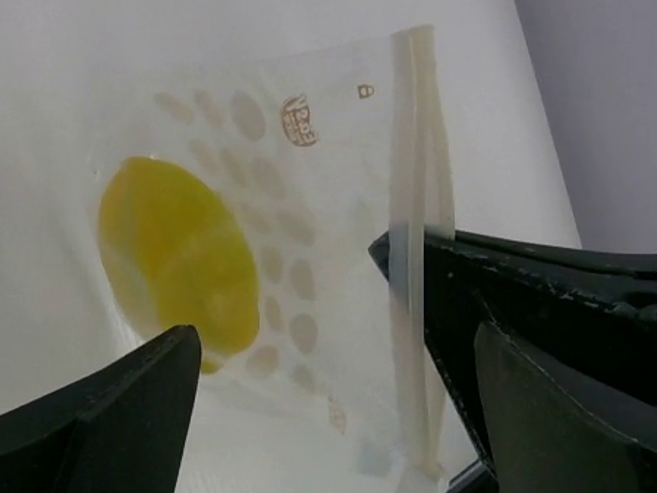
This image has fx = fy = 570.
Of point (43, 275) and point (163, 5), the camera is farther from point (163, 5).
From the lens, point (404, 6) is about 53 cm away.
The distance from point (76, 175) to point (163, 5) is 14 cm.
Given point (76, 175) and point (272, 424), the farther one from the lens is point (272, 424).
The distance separating point (43, 275) and point (357, 9) is roughly 34 cm.
In this photo, of point (512, 49) and point (357, 9), the more distant one is point (512, 49).
